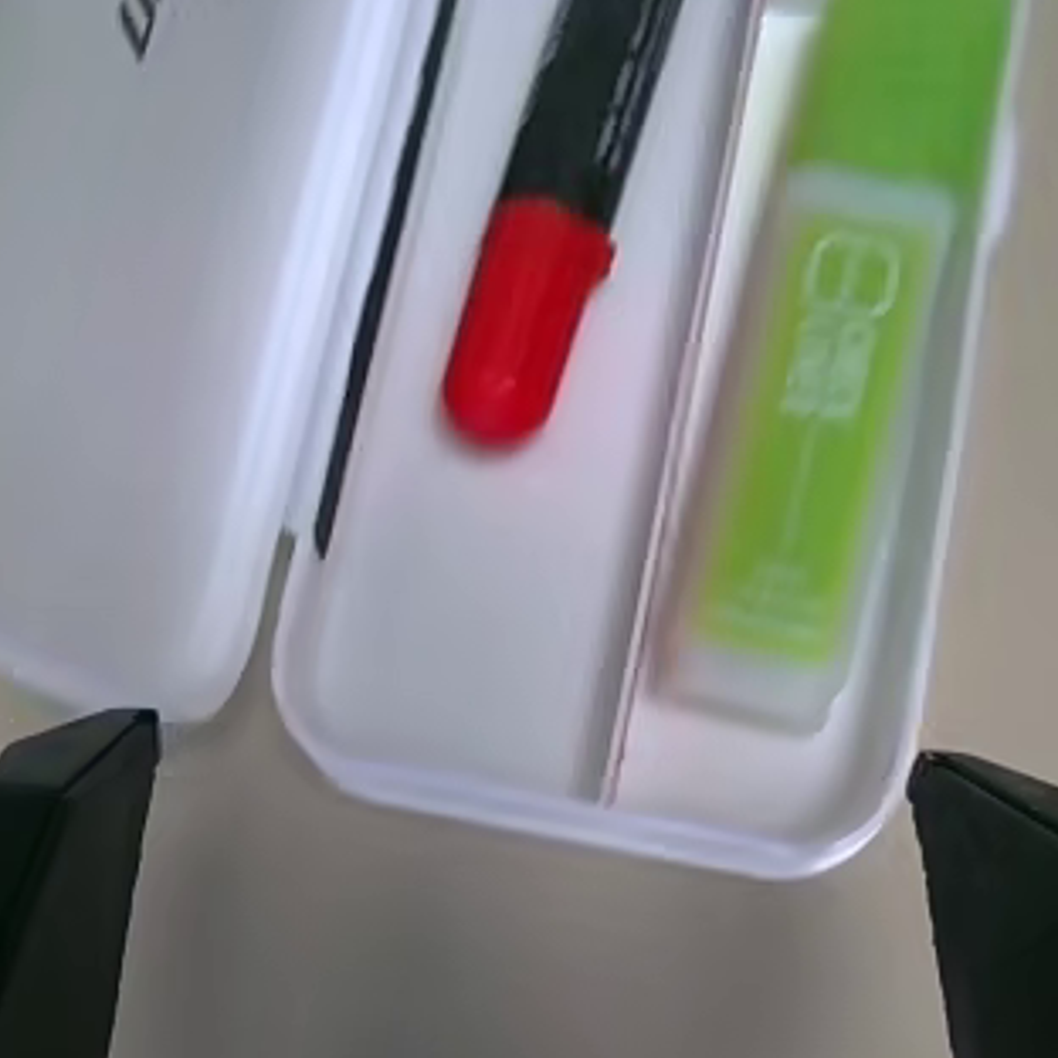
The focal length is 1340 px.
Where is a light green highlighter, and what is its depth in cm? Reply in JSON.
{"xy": [896, 120], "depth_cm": 18.8}
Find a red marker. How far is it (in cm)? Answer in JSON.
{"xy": [551, 239], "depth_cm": 18.8}
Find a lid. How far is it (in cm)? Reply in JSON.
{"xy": [35, 262], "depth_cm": 14.1}
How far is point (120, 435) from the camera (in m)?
0.158
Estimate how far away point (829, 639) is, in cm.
17.6
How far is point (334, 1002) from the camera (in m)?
0.182
